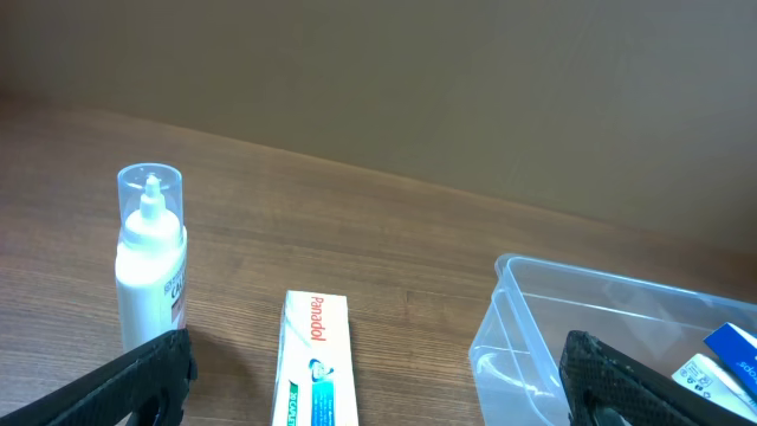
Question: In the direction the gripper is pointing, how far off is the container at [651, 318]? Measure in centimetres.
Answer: 18.5 centimetres

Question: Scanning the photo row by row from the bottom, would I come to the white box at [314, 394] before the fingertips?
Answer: yes

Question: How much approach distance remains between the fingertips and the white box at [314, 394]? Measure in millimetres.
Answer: 93 millimetres

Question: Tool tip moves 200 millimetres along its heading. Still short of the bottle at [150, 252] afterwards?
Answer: no

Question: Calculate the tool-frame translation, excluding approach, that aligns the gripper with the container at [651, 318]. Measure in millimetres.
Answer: right: 235 millimetres, then down: 153 millimetres

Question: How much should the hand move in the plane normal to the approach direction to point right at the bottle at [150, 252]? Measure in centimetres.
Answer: left: 11.8 centimetres, then down: 3.3 centimetres

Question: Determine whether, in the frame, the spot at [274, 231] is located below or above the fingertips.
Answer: above

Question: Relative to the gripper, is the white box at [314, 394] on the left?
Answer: yes

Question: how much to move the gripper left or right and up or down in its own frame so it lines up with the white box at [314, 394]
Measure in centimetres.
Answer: left: 4.0 centimetres, then down: 13.2 centimetres

